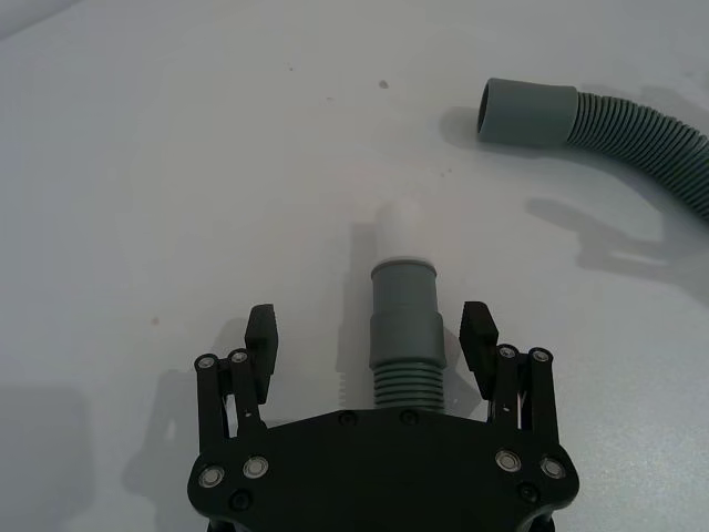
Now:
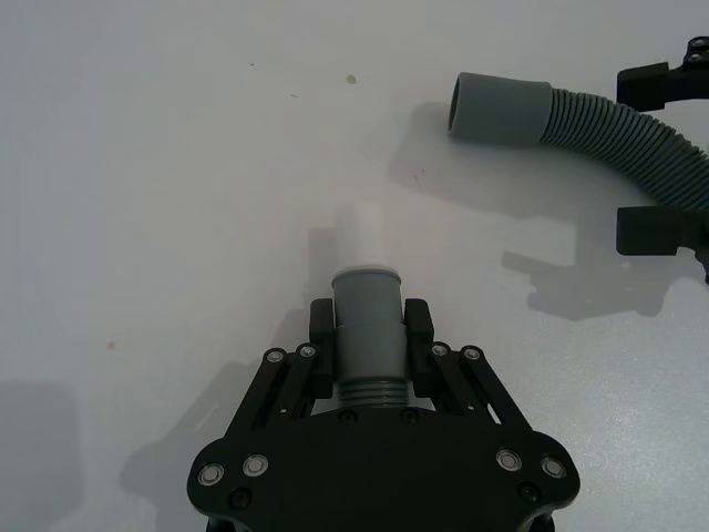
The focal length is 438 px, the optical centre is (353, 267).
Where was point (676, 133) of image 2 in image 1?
[699, 134]
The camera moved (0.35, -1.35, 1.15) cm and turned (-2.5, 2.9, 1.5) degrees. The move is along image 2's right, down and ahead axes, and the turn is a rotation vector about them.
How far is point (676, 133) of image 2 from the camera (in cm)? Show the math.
Same point in image 1: (699, 134)
Lens distortion: small
Corrected for the turn = (699, 134) rotated by (2.5, -2.9, -1.5) degrees = (665, 110)
Shift in y = 110 − 133 = -23 px
Pixels from centre = 110 − 267 = -157 px
Depth = (focal length × move down − pixels from centre × move ahead) ÷ shift = (438 × (-1.35) − (-157) × 1.15) ÷ (-23) = (-591.3 − (-180.55)) ÷ (-23) = -410.75 ÷ (-23) = 17.9 cm
